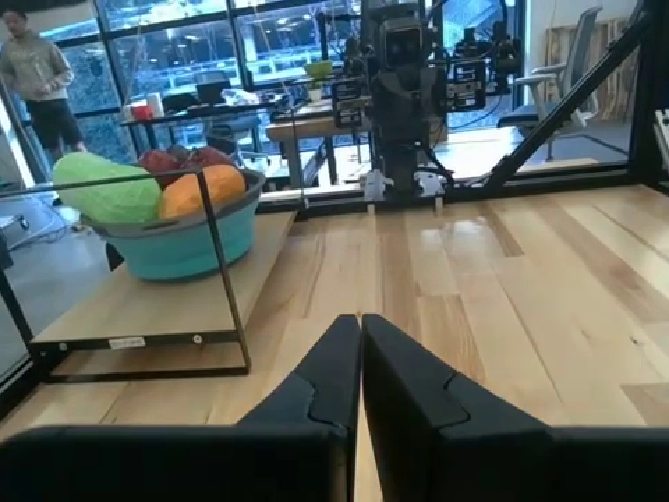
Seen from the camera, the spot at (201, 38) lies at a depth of 162 inches.
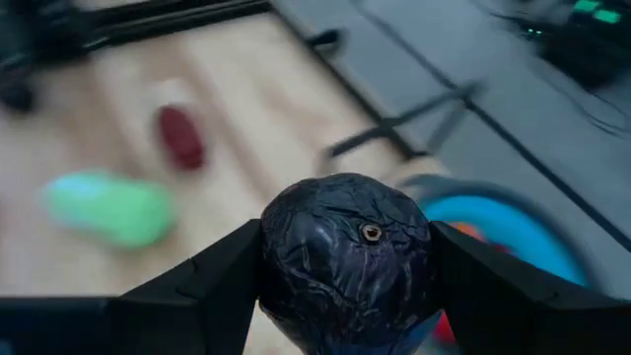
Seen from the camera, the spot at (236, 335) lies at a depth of 3 inches.
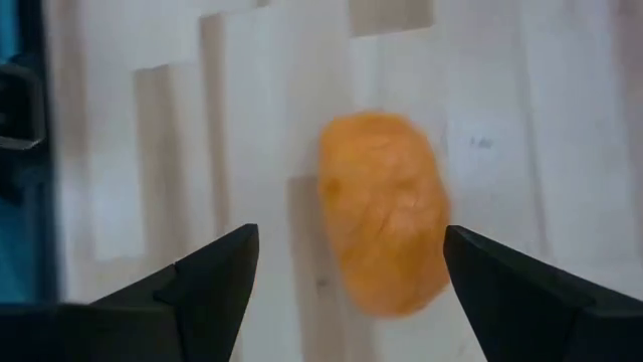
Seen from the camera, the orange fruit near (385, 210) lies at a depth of 5 inches.
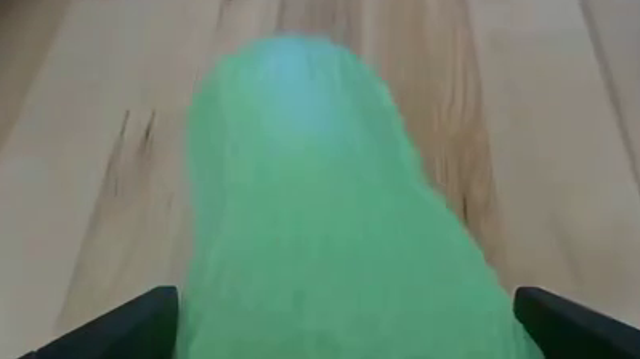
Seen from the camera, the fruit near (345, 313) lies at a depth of 3 inches.
